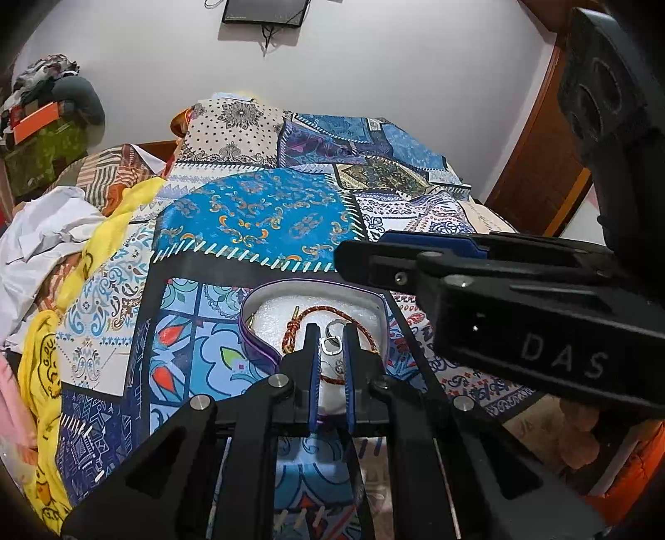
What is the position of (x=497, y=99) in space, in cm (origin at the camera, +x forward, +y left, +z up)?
(134.7, -126.8, 129.9)

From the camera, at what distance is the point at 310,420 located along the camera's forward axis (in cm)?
6.7

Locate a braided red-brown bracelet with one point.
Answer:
[333,312]

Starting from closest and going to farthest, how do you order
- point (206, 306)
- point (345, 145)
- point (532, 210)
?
point (206, 306) → point (345, 145) → point (532, 210)

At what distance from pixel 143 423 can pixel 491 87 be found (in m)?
2.256

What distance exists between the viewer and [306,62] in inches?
40.73

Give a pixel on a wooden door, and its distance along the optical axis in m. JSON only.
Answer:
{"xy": [536, 166], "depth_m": 1.413}

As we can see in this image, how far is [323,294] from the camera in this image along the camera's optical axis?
7.36 inches

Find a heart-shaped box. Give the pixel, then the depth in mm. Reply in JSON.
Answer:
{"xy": [376, 310], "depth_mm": 183}

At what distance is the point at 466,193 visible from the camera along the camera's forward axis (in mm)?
616

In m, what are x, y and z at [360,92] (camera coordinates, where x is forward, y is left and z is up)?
(1.234, -0.159, 1.028)

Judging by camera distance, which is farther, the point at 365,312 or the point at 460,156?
the point at 460,156

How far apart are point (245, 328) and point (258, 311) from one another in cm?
2.4

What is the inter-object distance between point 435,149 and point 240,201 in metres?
1.808

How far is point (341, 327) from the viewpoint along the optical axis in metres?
0.172

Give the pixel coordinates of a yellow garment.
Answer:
(42, 374)

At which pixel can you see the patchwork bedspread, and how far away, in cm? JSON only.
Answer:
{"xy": [258, 216], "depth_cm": 26.8}

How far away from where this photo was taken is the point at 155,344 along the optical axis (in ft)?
0.463

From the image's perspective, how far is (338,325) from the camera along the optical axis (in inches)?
6.81

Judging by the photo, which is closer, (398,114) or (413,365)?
(413,365)

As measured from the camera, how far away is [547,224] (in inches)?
53.00

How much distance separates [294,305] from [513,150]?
7.845 ft
